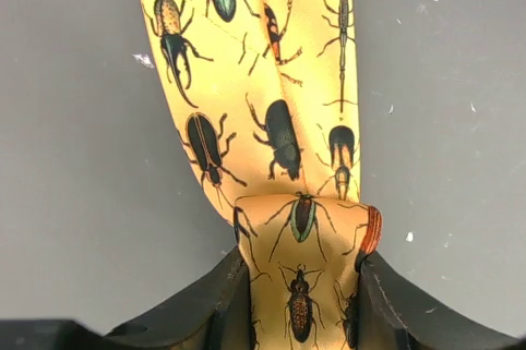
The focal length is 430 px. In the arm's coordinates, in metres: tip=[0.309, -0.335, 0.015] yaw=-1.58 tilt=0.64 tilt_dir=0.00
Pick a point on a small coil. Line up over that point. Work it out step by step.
Small coil: pixel (299, 248)
Where the gripper would land: (305, 248)
Error right in the picture ≈ 0.000 m
Error up in the picture ≈ 0.011 m
Picture right, in the arm's axes = (cos(yaw), sin(yaw)) = (cos(-1.58), sin(-1.58)) = (-0.009, -1.000)
Picture up, in the arm's axes = (-sin(yaw), cos(yaw)) = (1.000, -0.009)
Move = error right × picture right + error up × picture up = 0.000 × (-0.009, -1.000) + 0.011 × (1.000, -0.009) = (0.011, 0.000) m
Target = tip + move = (0.309, -0.335) + (0.011, 0.000) = (0.320, -0.335) m
Length of the move = √(0.011² + 0.000²) = 0.011 m
Lined up to begin with (within 0.02 m)? 0.011 < 0.02, so yes
